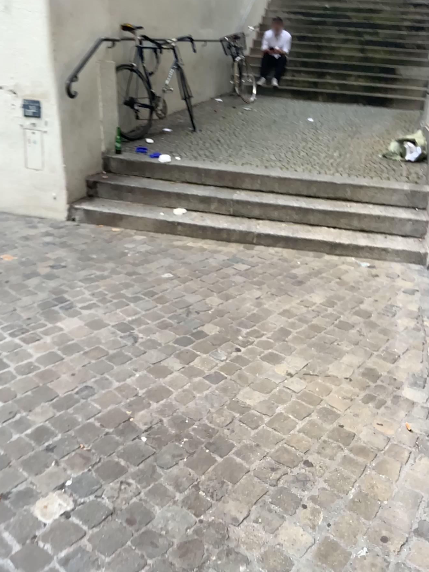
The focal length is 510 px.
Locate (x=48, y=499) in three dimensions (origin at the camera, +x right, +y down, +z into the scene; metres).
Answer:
(-0.50, 0.64, 1.55)

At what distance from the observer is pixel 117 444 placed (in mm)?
1775

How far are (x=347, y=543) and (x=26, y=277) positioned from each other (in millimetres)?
2288

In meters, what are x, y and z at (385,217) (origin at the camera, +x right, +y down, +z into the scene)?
(1.28, -0.51, 3.84)

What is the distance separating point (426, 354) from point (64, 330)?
174 centimetres

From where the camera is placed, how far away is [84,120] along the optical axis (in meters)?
4.12

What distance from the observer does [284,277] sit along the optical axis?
3.18m

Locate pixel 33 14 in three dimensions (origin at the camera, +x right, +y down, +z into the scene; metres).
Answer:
(-1.27, -1.90, 3.60)

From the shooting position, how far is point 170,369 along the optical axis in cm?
222

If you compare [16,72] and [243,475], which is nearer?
[243,475]

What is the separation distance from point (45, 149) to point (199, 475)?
3.06 metres

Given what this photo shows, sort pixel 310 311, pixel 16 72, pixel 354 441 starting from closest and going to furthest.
pixel 354 441 → pixel 310 311 → pixel 16 72

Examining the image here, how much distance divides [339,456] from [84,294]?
5.43 feet

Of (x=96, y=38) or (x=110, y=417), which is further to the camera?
(x=96, y=38)

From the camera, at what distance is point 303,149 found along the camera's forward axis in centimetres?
495

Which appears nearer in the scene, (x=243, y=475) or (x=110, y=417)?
(x=243, y=475)

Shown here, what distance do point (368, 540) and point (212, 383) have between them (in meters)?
0.88

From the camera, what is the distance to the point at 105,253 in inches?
134

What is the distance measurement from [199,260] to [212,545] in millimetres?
2129

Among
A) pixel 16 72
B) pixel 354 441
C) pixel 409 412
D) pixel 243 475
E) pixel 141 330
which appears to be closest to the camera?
pixel 243 475

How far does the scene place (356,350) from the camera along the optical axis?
96.1 inches

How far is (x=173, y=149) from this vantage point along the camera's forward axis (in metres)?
4.78

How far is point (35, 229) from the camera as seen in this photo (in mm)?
3816
